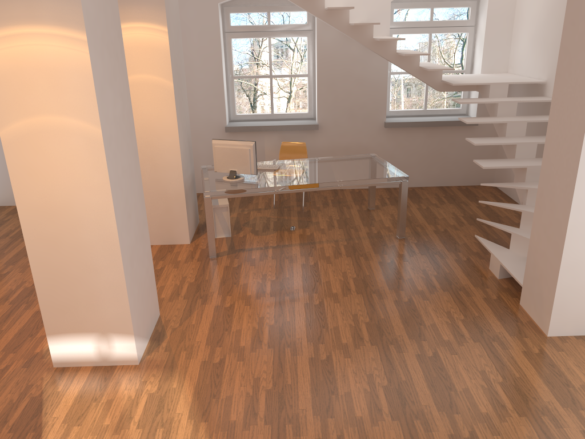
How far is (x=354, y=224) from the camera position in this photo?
6.30 metres

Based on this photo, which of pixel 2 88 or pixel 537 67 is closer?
pixel 2 88

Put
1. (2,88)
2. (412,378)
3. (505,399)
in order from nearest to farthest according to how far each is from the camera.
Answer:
(2,88) → (505,399) → (412,378)

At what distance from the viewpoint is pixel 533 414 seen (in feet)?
10.5

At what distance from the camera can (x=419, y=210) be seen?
22.0 feet

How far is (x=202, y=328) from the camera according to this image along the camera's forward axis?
13.8 ft

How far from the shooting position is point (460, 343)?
12.8 feet

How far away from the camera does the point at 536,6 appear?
20.4ft

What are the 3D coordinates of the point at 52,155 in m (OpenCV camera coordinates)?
(-1.51, -0.40, 3.19)

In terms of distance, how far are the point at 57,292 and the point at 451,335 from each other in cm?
297

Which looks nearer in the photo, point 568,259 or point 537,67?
point 568,259

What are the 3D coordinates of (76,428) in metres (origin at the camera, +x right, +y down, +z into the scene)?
(-1.35, 1.31, 3.17)

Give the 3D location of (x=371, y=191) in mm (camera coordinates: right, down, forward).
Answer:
(1043, -373, 6679)

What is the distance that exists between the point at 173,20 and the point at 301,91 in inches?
163

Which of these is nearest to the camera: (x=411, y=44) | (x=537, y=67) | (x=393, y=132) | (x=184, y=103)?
(x=184, y=103)

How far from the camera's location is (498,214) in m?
6.52

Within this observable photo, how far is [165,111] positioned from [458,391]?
384 centimetres

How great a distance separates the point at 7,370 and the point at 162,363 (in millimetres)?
1141

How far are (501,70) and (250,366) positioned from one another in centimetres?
563

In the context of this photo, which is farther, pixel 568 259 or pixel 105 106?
pixel 568 259

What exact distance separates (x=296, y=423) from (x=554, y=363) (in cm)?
195

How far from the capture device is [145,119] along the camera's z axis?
17.5 feet

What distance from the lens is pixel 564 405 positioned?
3265 mm
